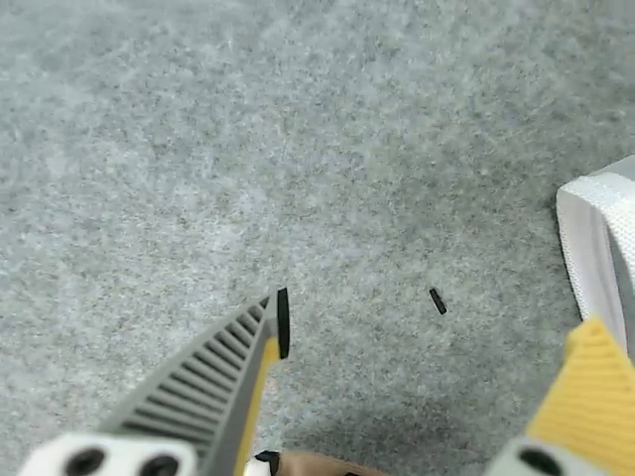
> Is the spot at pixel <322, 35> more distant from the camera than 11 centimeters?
Yep
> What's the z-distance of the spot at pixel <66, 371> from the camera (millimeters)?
205 millimeters, roughly.
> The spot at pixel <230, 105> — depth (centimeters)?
About 16.8 centimeters.
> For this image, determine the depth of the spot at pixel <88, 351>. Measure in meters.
The depth is 0.202 meters.
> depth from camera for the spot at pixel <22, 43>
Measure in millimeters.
The camera is 161 millimeters from the spot at pixel <22, 43>.
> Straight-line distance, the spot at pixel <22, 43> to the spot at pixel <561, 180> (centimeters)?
Around 20.9 centimeters, point to point.
